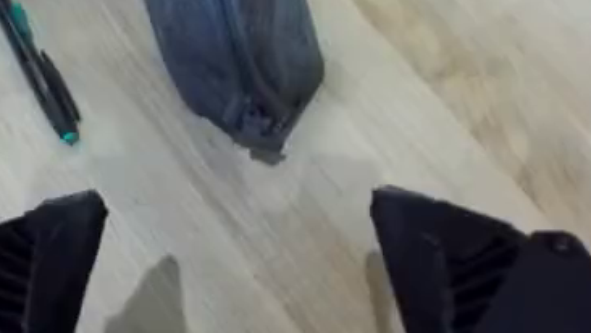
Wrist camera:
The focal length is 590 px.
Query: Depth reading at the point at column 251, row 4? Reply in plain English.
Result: In camera coordinates, the point at column 251, row 4 has a depth of 26 centimetres.
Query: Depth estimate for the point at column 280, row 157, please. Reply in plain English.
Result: The camera depth at the point at column 280, row 157 is 32 centimetres.
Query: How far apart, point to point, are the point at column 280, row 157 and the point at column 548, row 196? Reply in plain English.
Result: The direct distance between the point at column 280, row 157 and the point at column 548, row 196 works out to 14 centimetres.
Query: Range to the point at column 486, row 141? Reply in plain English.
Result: The estimated depth of the point at column 486, row 141 from the camera is 33 centimetres.
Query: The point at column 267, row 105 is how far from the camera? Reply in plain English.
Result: The point at column 267, row 105 lies at roughly 28 centimetres from the camera.
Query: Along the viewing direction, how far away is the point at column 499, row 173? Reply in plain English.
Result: The point at column 499, row 173 appears at a camera distance of 33 centimetres.
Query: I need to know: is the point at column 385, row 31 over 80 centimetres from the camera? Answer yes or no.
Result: no
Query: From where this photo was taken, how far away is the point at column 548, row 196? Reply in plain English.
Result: Measured from the camera, the point at column 548, row 196 is 32 centimetres away.
